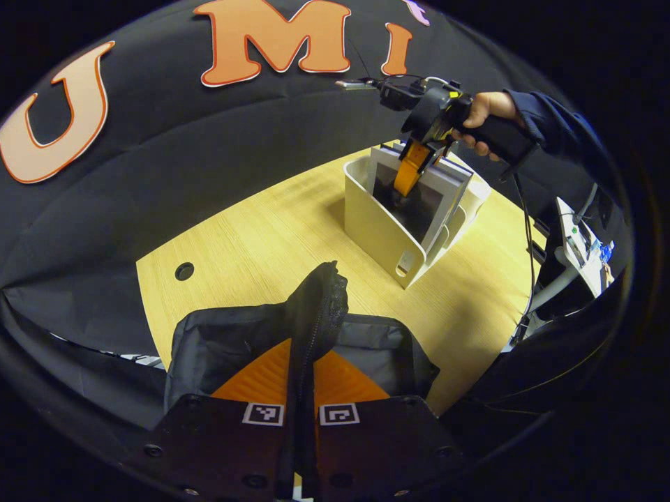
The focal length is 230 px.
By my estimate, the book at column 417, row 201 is 13.6 inches from the camera.
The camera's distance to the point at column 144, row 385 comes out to 16.9 inches.
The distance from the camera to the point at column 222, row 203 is 21.9 inches.
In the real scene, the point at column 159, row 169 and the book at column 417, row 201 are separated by 20.2 inches, point to point.
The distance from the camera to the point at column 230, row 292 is 17.4 inches.
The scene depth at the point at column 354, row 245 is 21.0 inches.
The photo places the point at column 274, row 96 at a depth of 14.9 inches.
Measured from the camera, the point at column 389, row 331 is 14.2 inches away.
